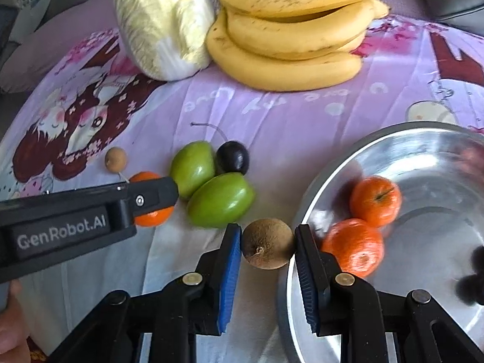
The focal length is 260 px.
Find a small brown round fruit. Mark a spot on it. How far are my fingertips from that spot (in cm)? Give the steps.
Where the fingertips would meet: at (267, 234), depth ≈ 12.9 cm
Small brown round fruit: at (268, 241), depth ≈ 10.9 cm
Forward = object depth - fingertip depth = 10.9 - 12.9 = -2.0 cm
Right of the fingertips ≈ 0.0 cm
Down from the fingertips ≈ -0.2 cm
Distance = √(forward² + right² + down²) = √((-2.0)² + 0.0² + (-0.2)²) = 2.0 cm
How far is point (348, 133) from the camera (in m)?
0.215
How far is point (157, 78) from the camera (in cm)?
28.6
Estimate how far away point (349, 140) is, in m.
0.211
